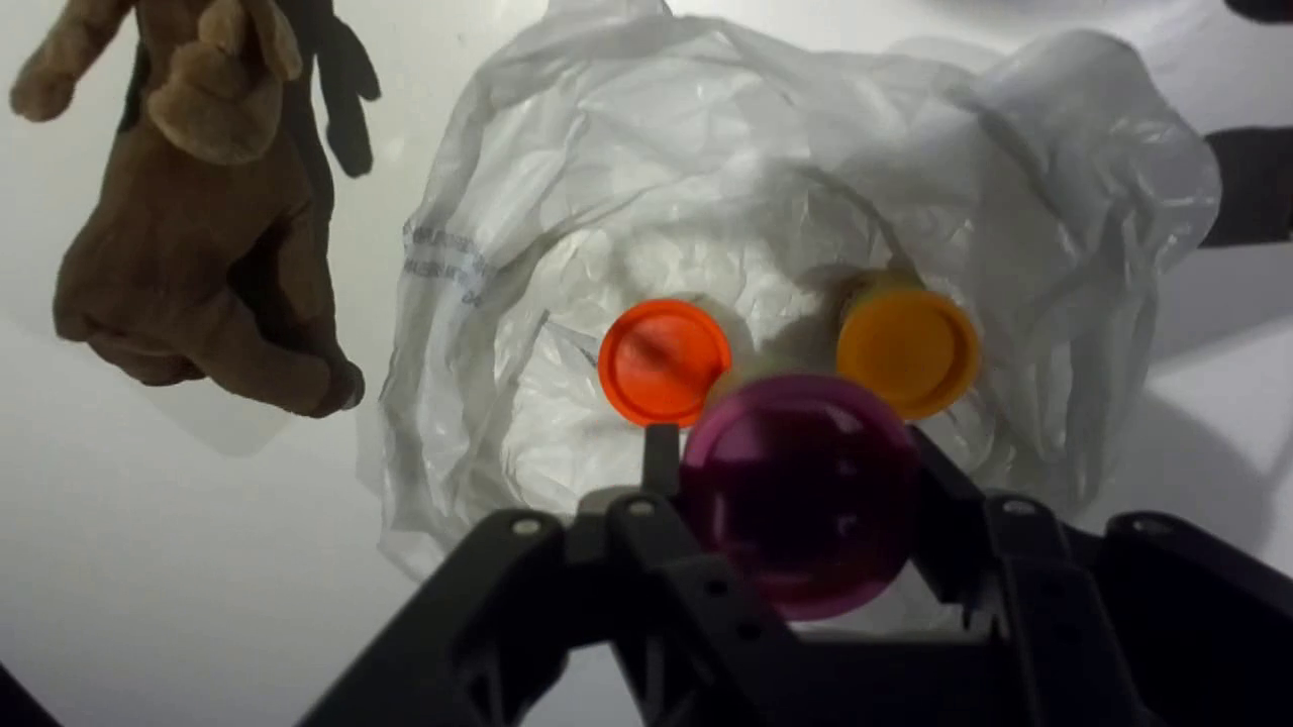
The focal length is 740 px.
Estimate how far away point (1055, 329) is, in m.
0.283
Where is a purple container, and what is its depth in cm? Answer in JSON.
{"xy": [801, 462], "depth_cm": 14.8}
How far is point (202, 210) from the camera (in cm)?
27.3
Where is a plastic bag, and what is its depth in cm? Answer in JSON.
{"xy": [680, 158], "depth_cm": 28.6}
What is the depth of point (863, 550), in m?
0.148
